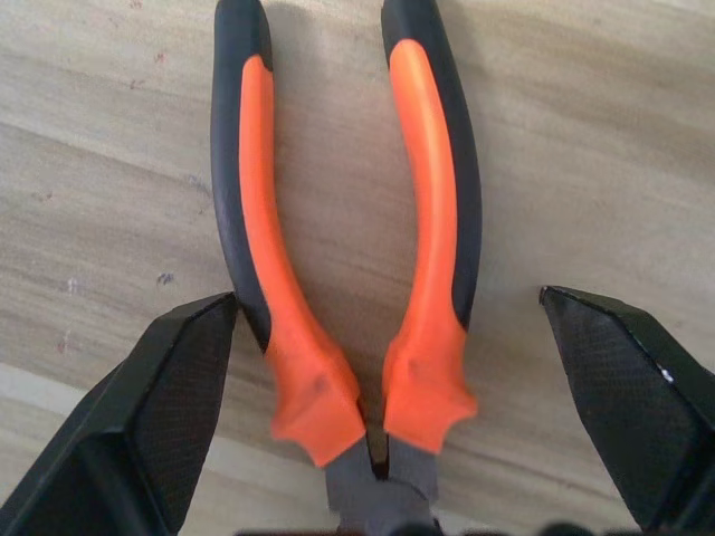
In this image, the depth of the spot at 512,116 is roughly 107 millimeters.
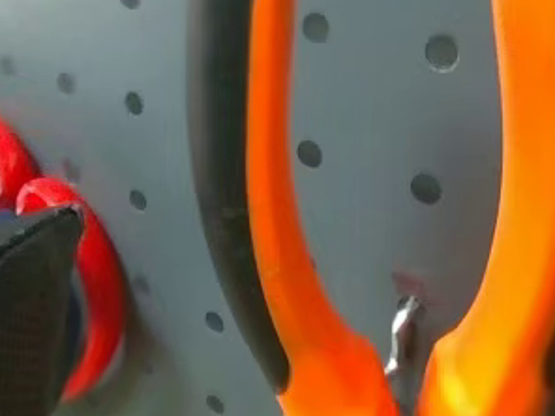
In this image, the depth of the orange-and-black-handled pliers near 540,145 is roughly 86 millimeters.
